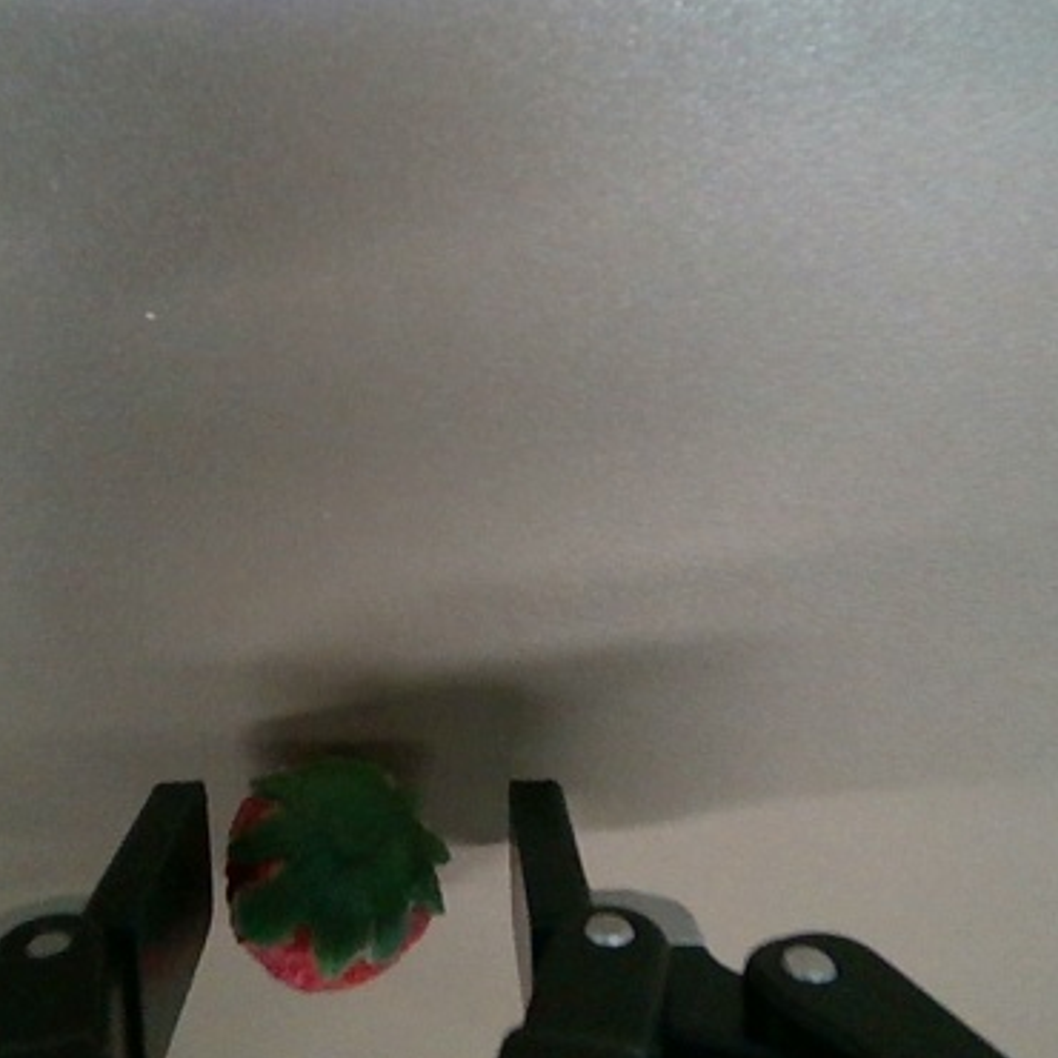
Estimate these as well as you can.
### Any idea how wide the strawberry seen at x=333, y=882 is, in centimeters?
Maybe 2.8cm.

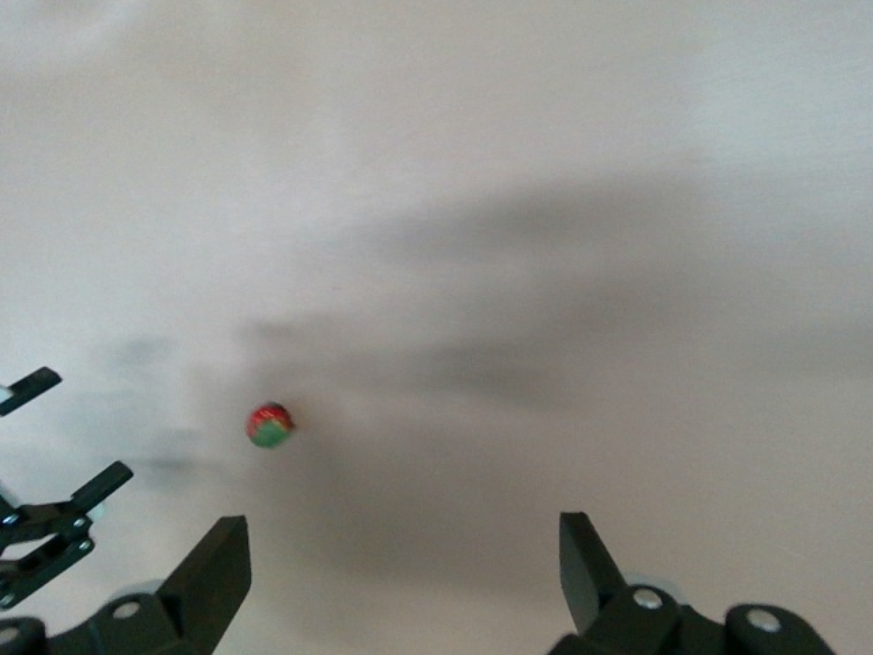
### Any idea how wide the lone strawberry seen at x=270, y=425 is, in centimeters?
Maybe 3.8cm.

